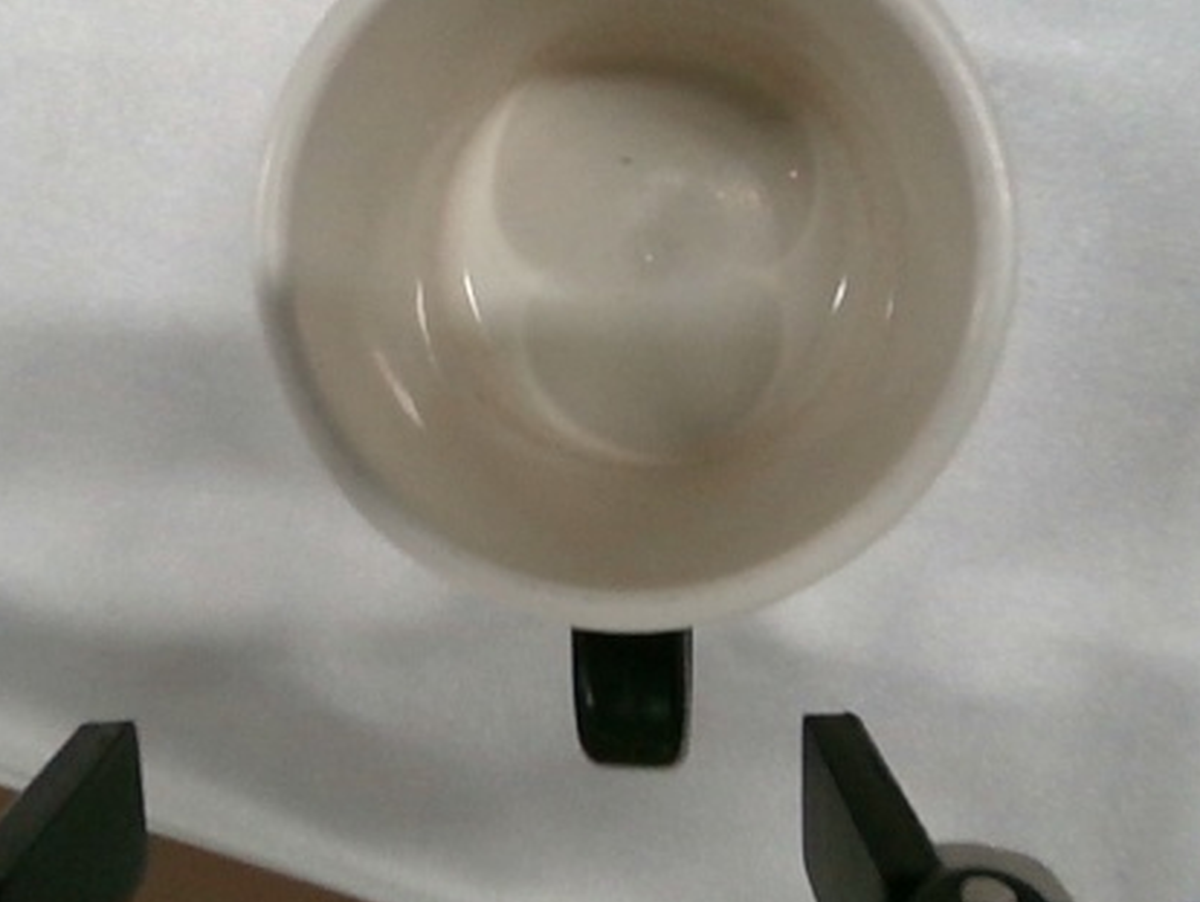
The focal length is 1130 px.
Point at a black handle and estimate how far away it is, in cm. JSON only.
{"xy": [630, 671], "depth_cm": 17.0}
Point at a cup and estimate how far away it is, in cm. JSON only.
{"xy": [636, 204], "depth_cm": 22.0}
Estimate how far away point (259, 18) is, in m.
0.231
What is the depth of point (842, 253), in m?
0.214
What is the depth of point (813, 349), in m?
0.215
